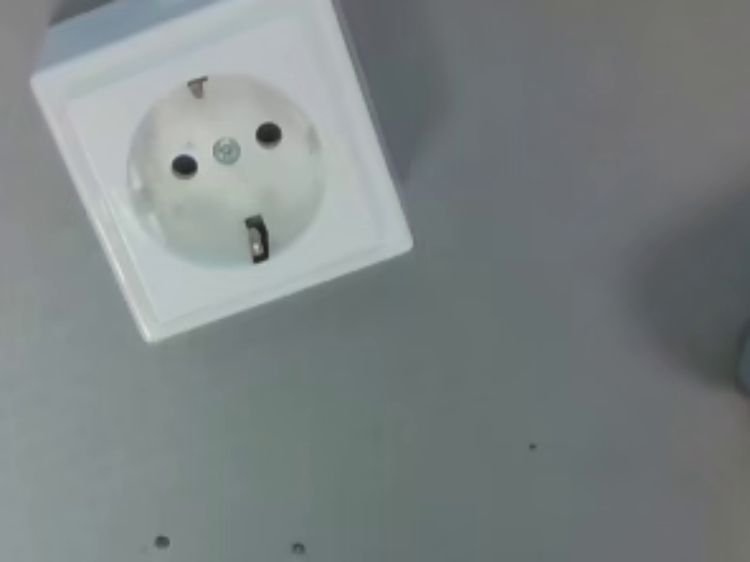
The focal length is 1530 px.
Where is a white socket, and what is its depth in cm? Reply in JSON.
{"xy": [206, 107], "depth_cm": 31.3}
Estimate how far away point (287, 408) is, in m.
0.388
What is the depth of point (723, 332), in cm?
38.0
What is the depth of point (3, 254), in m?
0.368
